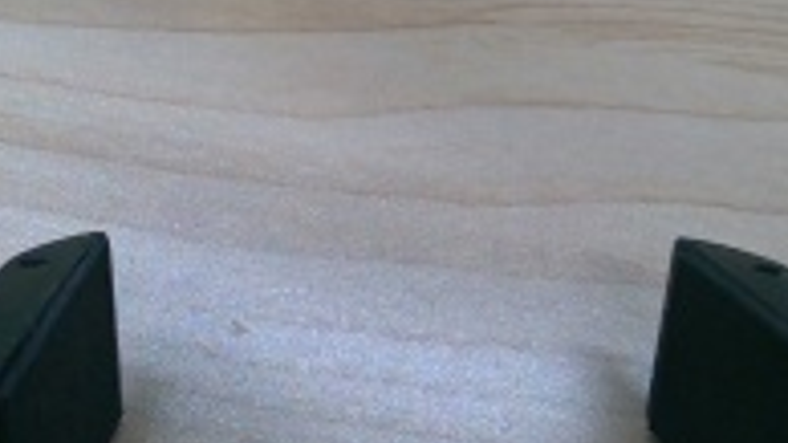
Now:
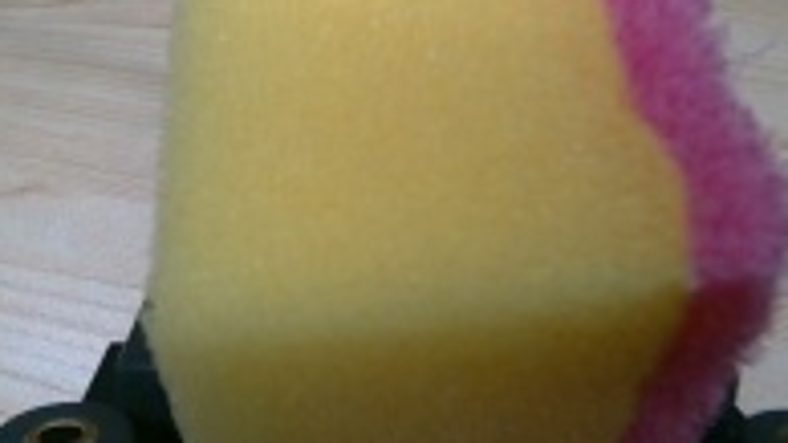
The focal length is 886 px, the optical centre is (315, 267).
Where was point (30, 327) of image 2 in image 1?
out of view
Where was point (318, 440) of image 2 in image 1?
on the gripper
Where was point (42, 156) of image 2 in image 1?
out of view
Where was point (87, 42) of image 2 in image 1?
out of view
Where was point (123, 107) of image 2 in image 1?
out of view
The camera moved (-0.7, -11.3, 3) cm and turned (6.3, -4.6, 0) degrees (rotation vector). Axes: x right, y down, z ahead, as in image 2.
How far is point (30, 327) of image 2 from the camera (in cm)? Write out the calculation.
Same point in image 1: out of view, so can't triangulate
Depth by eye ≈ 17.0 cm
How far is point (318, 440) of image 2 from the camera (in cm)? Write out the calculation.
Same point in image 1: it moves with the camera, so can't triangulate
Depth by eye ≈ 4.3 cm
